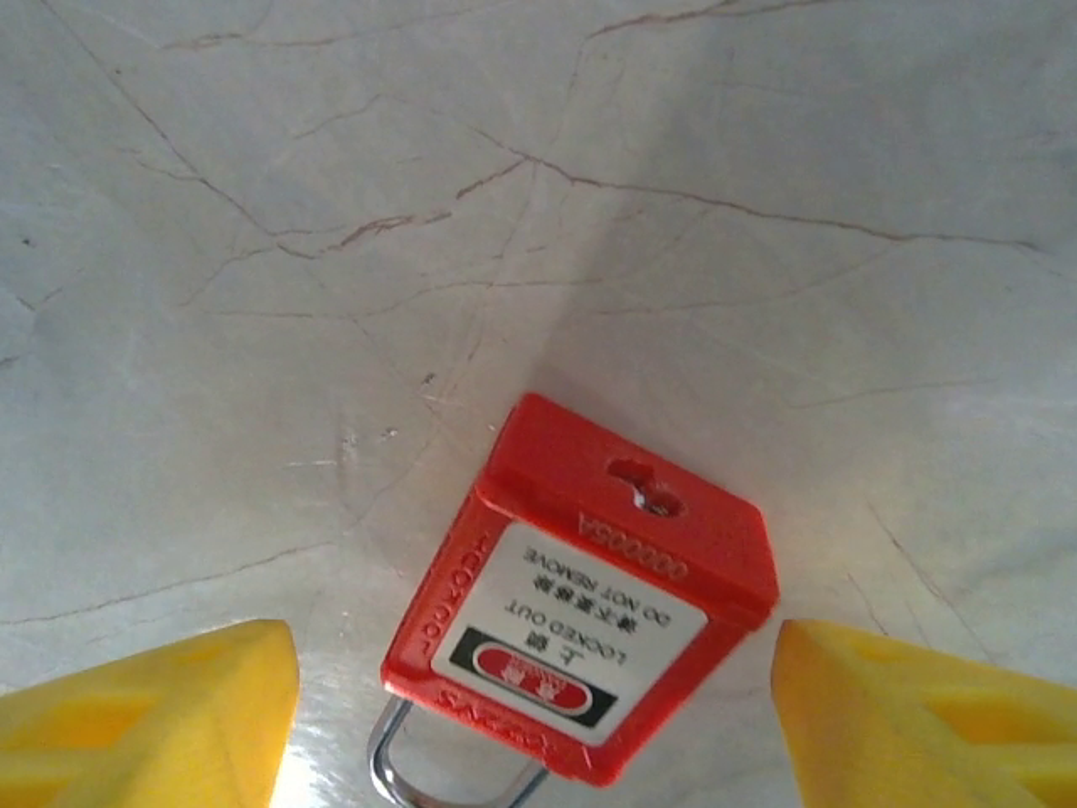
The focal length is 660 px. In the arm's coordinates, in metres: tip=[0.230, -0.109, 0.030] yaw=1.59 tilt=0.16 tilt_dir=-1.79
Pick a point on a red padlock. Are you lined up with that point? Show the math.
Red padlock: pixel (581, 615)
Where the gripper would land: (534, 656)
Offset right in the image ≈ 0.006 m
Offset up in the image ≈ 0.012 m
Image right, in the arm's axes = (cos(yaw), sin(yaw)) = (cos(1.59), sin(1.59)) = (-0.019, 1.000)
Image up, in the arm's axes = (-sin(yaw), cos(yaw)) = (-1.000, -0.019)
Move = offset right × image right + offset up × image up = 0.006 × (-0.019, 1.000) + 0.012 × (-1.000, -0.019) = (-0.012, 0.006) m
Goal = tip + move = (0.230, -0.109) + (-0.012, 0.006) = (0.218, -0.103) m
Length of the move = √((-0.012)² + 0.006²) = 0.013 m
Lined up (within 0.02 m)? 0.013 < 0.02, so yes
